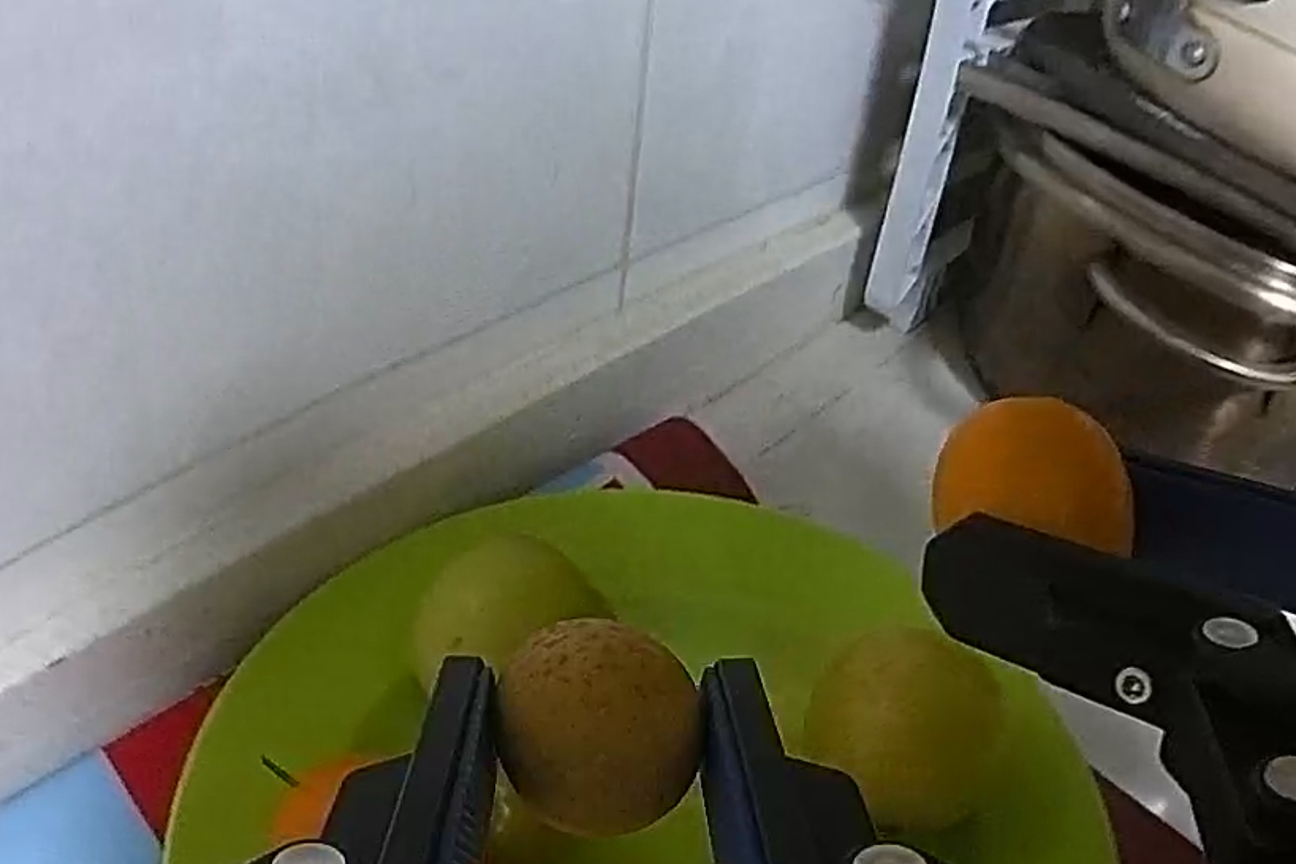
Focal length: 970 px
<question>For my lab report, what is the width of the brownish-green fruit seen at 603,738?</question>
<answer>About 0.9 inches</answer>
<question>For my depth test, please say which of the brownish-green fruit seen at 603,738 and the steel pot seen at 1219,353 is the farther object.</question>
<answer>The steel pot</answer>
